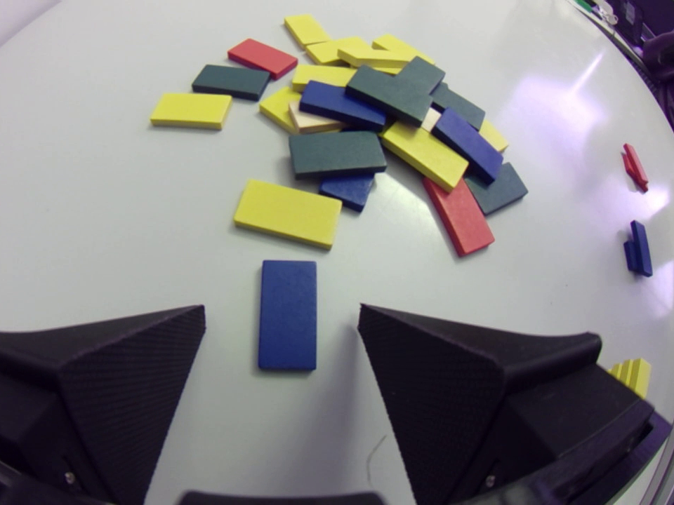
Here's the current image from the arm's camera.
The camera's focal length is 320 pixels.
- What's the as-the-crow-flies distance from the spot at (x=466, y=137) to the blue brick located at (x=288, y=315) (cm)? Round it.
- 12 centimetres
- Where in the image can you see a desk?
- (x=55, y=211)
